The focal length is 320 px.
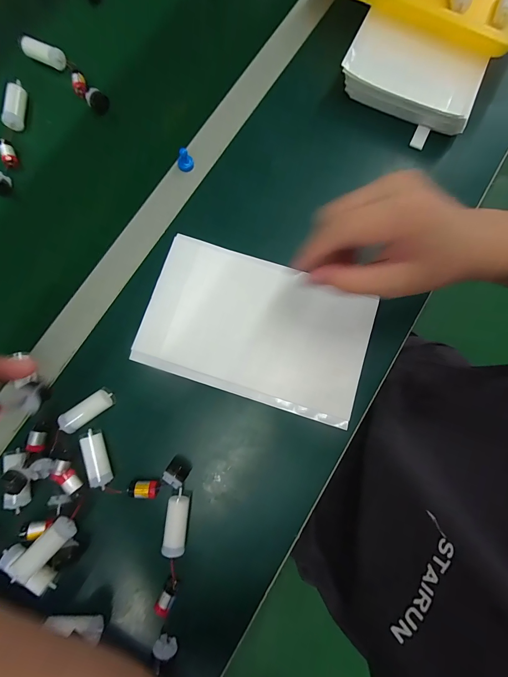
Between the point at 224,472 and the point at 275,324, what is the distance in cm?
16.3

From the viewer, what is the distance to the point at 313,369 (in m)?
0.333

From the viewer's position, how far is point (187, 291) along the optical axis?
344 millimetres

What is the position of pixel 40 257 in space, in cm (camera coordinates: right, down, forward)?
(-29.9, -11.4, 44.1)

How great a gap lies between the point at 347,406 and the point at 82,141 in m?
0.457

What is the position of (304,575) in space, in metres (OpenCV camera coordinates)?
(0.069, 0.323, 0.429)

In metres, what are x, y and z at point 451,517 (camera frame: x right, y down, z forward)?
(0.131, 0.119, 0.209)

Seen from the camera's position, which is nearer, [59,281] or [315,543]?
[315,543]

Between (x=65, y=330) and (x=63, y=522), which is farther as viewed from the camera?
(x=65, y=330)

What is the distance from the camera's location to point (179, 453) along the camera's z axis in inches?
12.84

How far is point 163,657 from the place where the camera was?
27.5 cm

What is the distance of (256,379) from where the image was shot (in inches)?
13.17

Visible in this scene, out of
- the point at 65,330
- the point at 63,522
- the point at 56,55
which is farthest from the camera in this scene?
the point at 56,55

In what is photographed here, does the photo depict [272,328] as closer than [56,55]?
Yes

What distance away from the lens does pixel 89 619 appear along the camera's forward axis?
28.6 centimetres

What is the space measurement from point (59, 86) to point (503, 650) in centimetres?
65.0

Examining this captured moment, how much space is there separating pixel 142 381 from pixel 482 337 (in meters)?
0.711

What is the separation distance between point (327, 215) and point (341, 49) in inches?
13.95

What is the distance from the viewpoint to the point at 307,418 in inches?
12.87

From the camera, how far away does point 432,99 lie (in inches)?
17.56

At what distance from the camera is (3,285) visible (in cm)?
42.4

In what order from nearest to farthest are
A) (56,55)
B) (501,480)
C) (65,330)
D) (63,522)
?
(501,480)
(63,522)
(65,330)
(56,55)

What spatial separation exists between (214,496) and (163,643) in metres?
0.127
